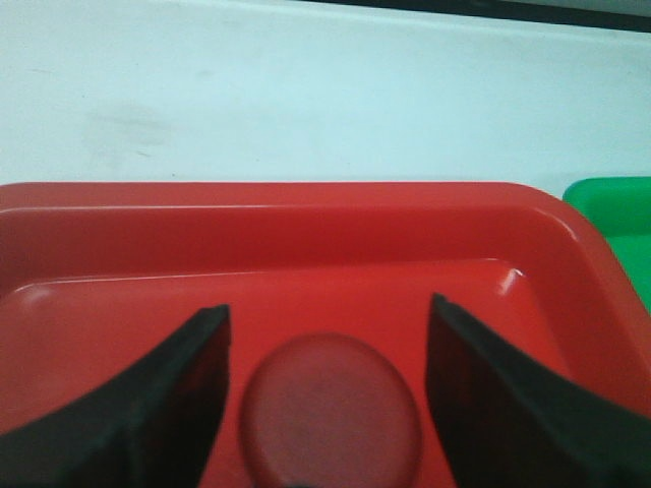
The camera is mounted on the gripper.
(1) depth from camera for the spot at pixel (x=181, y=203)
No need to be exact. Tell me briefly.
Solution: The spot at pixel (x=181, y=203) lies at roughly 0.19 m from the camera.
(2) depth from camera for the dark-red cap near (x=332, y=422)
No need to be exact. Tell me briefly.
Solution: The dark-red cap near (x=332, y=422) lies at roughly 0.11 m from the camera.
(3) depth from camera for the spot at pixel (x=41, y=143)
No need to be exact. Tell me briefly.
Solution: The spot at pixel (x=41, y=143) lies at roughly 0.23 m from the camera.
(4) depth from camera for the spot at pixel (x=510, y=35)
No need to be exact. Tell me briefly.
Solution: The spot at pixel (x=510, y=35) lies at roughly 0.37 m from the camera.
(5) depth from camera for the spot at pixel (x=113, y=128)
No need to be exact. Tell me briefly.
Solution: The spot at pixel (x=113, y=128) lies at roughly 0.24 m from the camera.
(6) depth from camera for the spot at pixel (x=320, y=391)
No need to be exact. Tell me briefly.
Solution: The spot at pixel (x=320, y=391) lies at roughly 0.11 m from the camera.
